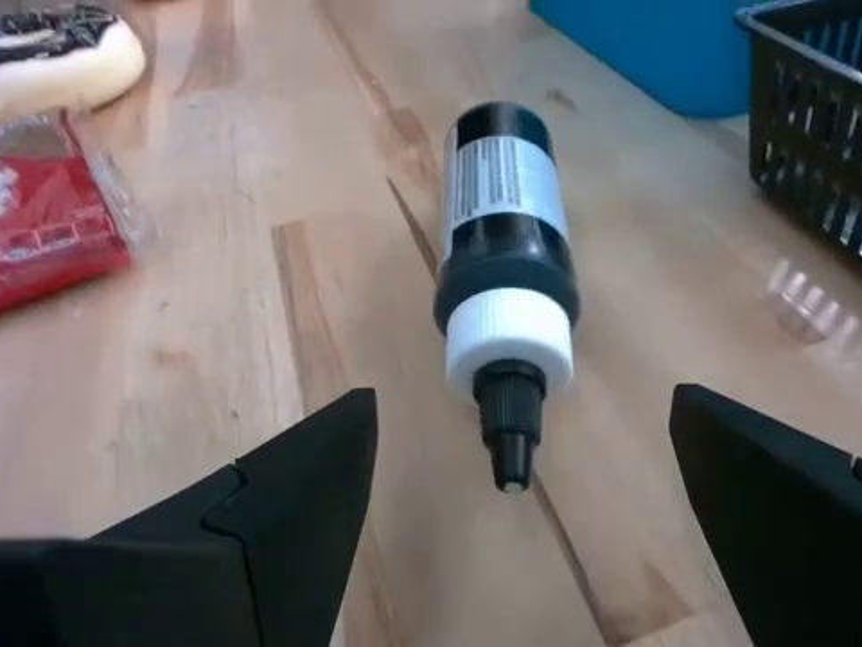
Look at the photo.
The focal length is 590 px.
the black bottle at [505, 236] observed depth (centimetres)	13.1
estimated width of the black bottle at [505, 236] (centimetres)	3.2
